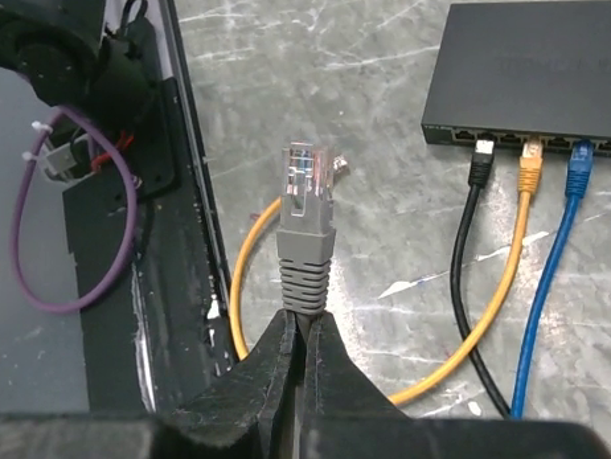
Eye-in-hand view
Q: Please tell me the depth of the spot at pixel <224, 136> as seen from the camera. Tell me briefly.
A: Around 44.0 centimeters.
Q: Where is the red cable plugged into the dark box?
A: No red cable is plugged into the box; the cables in it are black, orange-yellow and blue.
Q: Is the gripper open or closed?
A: Closed on a grey connector
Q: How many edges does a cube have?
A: A cube has twelve edges.
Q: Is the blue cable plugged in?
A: Yes, the blue cable is plugged into the dark box at the upper right.
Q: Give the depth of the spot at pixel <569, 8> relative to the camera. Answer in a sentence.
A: It's 33.9 centimeters away.
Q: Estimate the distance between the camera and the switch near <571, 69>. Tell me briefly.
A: Roughly 32.3 centimeters from the viewpoint.
